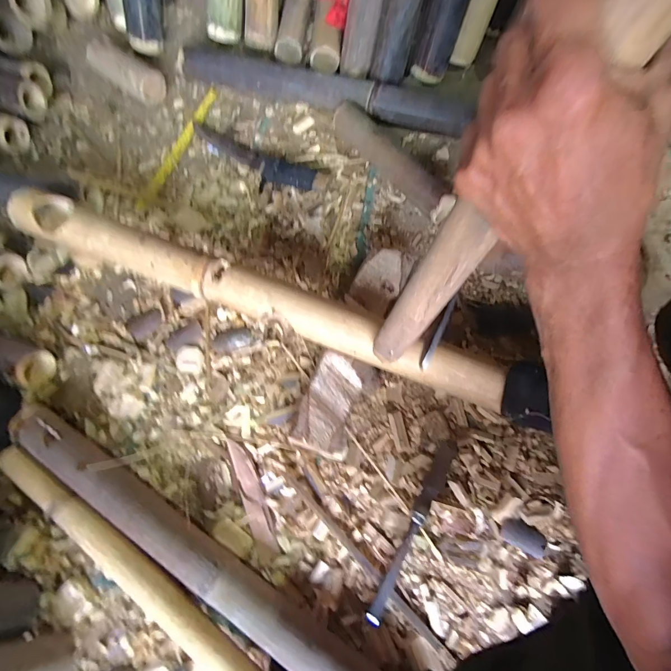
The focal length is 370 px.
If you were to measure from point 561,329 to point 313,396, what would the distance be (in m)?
0.346

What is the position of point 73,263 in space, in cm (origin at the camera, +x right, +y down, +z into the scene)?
(-44.0, -12.1, 61.9)

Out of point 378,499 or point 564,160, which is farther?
point 378,499

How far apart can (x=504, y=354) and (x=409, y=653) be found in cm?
41.8

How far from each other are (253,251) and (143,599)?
0.508 metres

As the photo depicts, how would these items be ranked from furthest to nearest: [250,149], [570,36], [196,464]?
[250,149] > [196,464] > [570,36]

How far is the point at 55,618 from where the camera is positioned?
1.550 feet

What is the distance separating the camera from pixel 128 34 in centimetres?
71.9

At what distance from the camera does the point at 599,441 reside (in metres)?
0.213

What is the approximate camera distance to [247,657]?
45.2cm

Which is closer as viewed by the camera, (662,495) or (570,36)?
(570,36)

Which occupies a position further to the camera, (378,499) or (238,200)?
(238,200)

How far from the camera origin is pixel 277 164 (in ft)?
2.092

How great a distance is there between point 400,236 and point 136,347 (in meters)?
0.471

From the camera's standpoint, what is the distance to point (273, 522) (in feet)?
1.665

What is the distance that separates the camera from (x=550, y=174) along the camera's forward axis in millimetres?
181

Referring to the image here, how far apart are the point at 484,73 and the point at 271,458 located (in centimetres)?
83.1

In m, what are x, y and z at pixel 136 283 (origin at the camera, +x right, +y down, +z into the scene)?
(-0.334, -0.088, 0.620)

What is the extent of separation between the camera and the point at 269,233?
64.1cm

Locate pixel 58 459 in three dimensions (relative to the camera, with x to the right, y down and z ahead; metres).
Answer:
(-0.367, 0.164, 0.489)

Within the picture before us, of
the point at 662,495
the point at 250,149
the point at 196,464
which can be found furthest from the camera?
the point at 250,149

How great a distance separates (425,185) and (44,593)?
0.800 metres

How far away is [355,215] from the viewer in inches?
25.84
